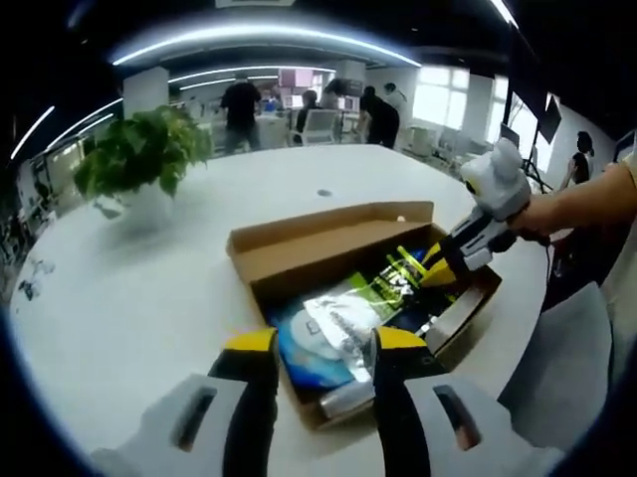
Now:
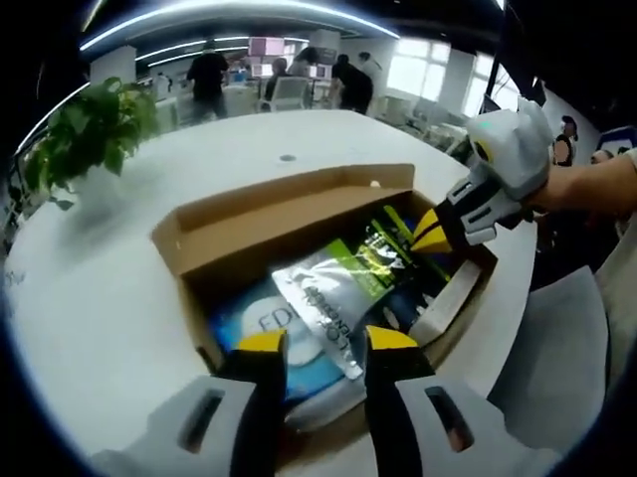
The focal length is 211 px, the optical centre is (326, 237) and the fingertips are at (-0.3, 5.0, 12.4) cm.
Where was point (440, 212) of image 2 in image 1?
[443, 243]
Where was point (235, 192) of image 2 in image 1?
[283, 222]
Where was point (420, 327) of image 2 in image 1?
[430, 333]
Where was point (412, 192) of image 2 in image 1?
[431, 225]
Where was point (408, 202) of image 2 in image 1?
[428, 234]
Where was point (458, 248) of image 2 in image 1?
[462, 272]
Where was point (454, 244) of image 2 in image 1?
[455, 271]
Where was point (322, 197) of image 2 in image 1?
[357, 229]
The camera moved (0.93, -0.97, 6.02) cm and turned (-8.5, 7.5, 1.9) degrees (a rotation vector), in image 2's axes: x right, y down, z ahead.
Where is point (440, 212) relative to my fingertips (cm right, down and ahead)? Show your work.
In image 1: (443, 243)
Lens distortion: too large to triangulate
Depth by eye ~ 20.4 cm
Right of the camera ~ 12.4 cm
Down from the camera ~ -2.7 cm
Offset = (right, down, depth) - fingertips = (12.4, -2.7, 20.4) - (-0.3, 5.0, 12.4) = (12.7, -7.7, 8.0) cm
Between the fingers? no
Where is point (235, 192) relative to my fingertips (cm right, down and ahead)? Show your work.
In image 1: (283, 222)
Lens distortion: too large to triangulate
Depth by eye ~ 28.4 cm
Right of the camera ~ -13.3 cm
Down from the camera ~ -6.6 cm
Offset = (right, down, depth) - fingertips = (-13.3, -6.6, 28.4) - (-0.3, 5.0, 12.4) = (-13.0, -11.6, 16.0) cm
Between the fingers? no
